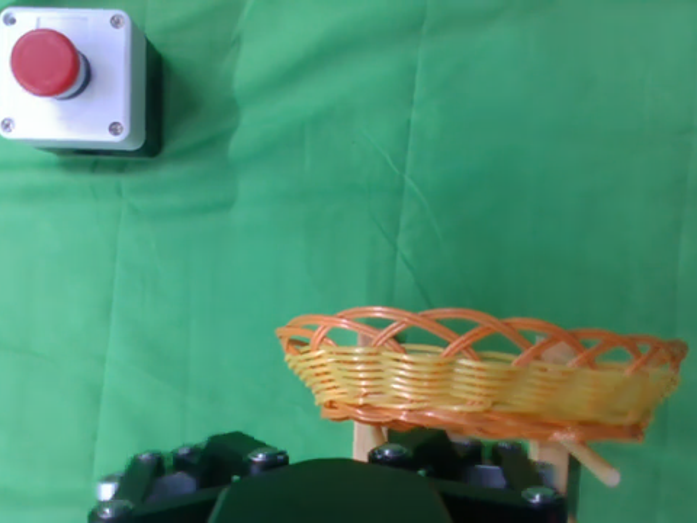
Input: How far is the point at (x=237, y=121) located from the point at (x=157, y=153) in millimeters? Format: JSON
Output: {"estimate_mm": 55}
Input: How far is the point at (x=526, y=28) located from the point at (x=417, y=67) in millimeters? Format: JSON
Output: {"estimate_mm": 75}
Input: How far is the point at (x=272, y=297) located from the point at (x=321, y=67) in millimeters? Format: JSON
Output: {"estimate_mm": 152}
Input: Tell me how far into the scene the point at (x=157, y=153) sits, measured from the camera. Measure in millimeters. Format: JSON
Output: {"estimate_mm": 418}
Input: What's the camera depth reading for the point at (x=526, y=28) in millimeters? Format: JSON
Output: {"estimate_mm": 429}
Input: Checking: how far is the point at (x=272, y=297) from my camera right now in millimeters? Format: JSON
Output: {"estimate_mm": 426}
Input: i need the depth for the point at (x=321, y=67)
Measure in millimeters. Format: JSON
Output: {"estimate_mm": 425}
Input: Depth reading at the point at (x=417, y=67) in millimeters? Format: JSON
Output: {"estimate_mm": 427}
